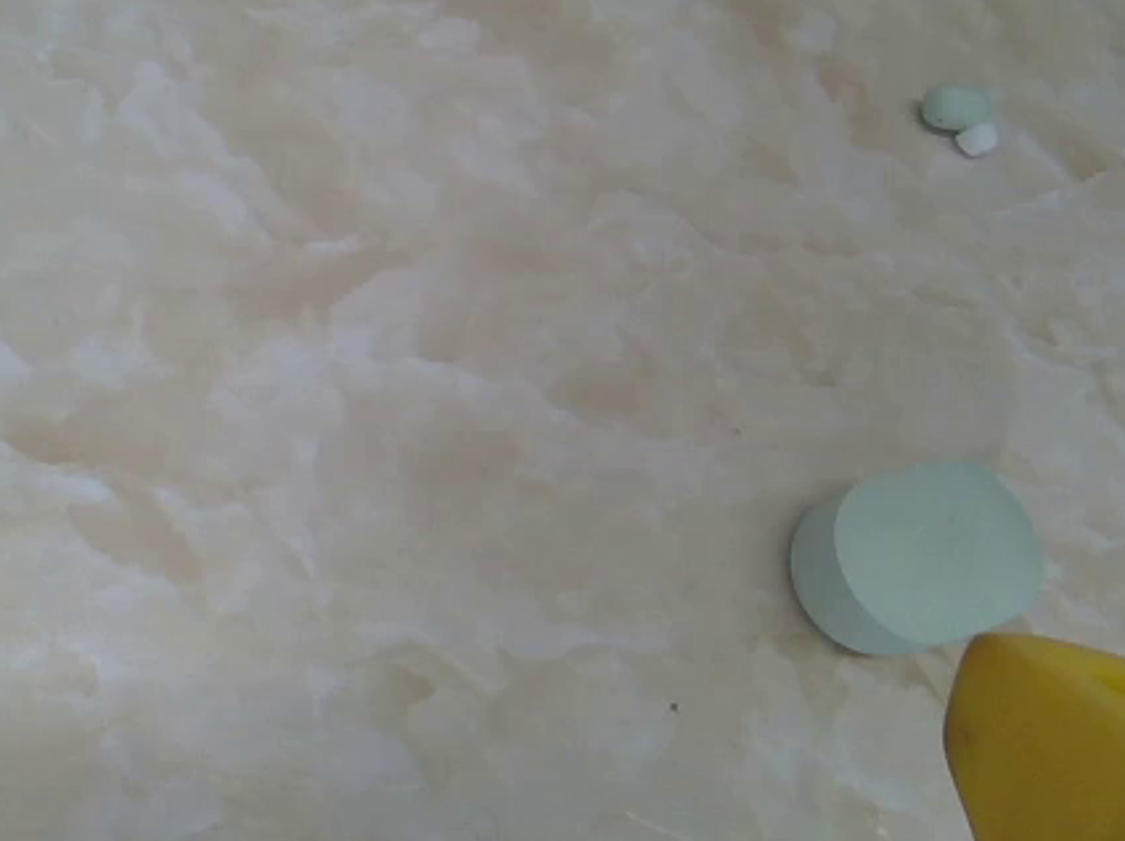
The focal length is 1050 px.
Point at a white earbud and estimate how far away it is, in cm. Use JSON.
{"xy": [975, 141], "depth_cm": 34.3}
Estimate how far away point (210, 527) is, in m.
0.226
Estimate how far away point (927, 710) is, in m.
0.250
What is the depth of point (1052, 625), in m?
0.270
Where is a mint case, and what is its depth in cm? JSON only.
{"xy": [917, 561], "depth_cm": 23.9}
